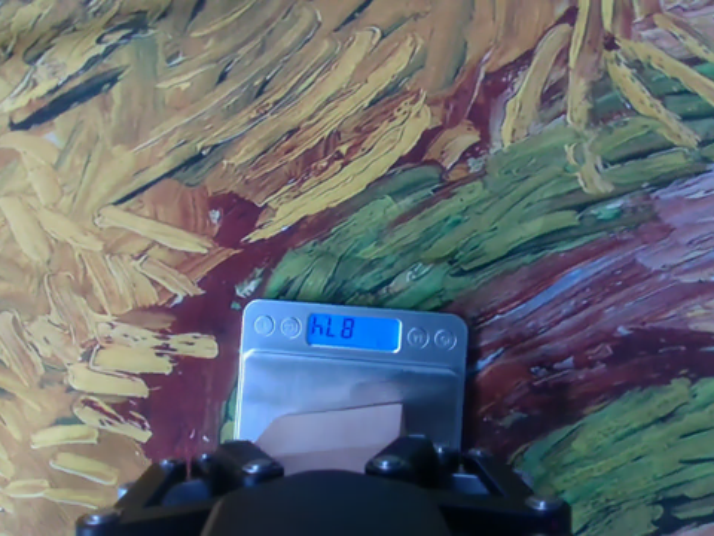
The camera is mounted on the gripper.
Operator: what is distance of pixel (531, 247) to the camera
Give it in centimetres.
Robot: About 30.7 centimeters
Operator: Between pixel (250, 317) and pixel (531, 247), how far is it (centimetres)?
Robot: About 13.1 centimeters
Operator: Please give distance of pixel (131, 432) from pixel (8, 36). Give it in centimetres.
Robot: About 19.3 centimeters
